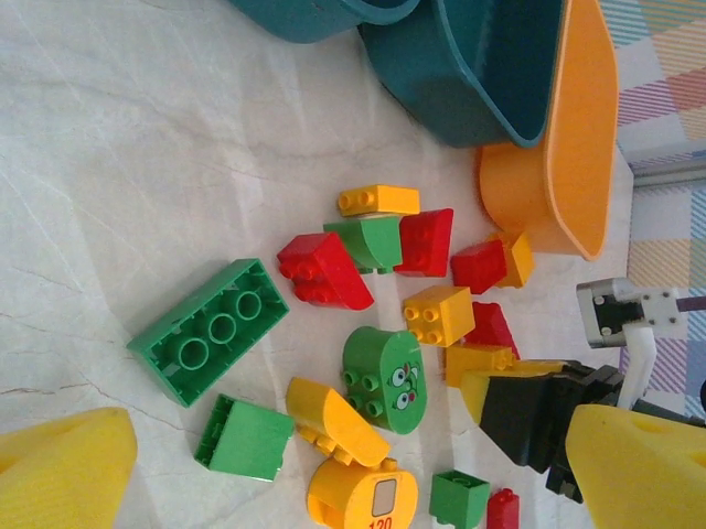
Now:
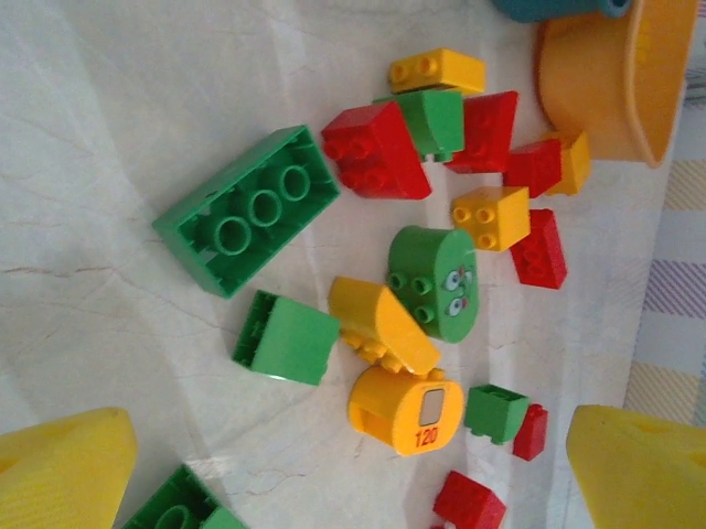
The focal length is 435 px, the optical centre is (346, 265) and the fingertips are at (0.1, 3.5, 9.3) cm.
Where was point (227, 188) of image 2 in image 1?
[190, 315]
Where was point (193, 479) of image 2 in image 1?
out of view
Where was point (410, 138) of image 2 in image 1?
[352, 258]
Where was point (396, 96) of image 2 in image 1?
[343, 220]
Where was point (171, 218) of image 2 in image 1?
[141, 343]
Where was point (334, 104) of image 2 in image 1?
[289, 231]
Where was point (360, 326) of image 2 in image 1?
[312, 423]
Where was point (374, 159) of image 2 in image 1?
[320, 278]
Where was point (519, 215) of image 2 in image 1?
[462, 312]
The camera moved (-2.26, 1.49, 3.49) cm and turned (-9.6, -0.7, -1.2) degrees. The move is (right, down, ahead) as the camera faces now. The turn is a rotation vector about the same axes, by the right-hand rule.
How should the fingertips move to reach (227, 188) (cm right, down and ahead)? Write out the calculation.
Match in image 1: (190, 315)
Lens distortion: small
Without the rotation = (190, 315) rotated by (9.6, 0.7, 1.2) degrees = (196, 239)
Disparity in y = 239 - 188 = 51 px
Pixels from centre = 239 - 265 = -26 px
Depth = (focal length × move down - pixels from centre × move ahead) / disparity = (435 × 1.49 - (-26) × 3.49) / 51 = (648.15 - (-90.74)) / 51 = 738.89 / 51 = 14.5 cm
Right of the camera = (x - centre x) × depth / focal length = (227 - 346) × 14.5 / 435 = -4.0 cm
Down from the camera = (y - centre y) × depth / focal length = (188 - 265) × 14.5 / 435 = -2.6 cm
Offset = (right, down, depth) - fingertips = (-4.0, -2.6, 14.5) - (0.1, 3.5, 9.3) = (-4.1, -6.1, 5.2) cm
Would closing now pinch that exact spot? no
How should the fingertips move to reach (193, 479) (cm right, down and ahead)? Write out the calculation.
Match in image 1: out of view, so can't triangulate
Estimated depth ≈ 15.8 cm
Right of the camera = (x - centre x) × depth / focal length = (193 - 346) × 15.8 / 435 = -5.6 cm
Down from the camera = (y - centre y) × depth / focal length = (479 - 265) × 15.8 / 435 = 7.8 cm
Offset = (right, down, depth) - fingertips = (-5.6, 7.8, 15.8) - (0.1, 3.5, 9.3) = (-5.7, 4.3, 6.5) cm
Would closing now pinch that exact spot? no
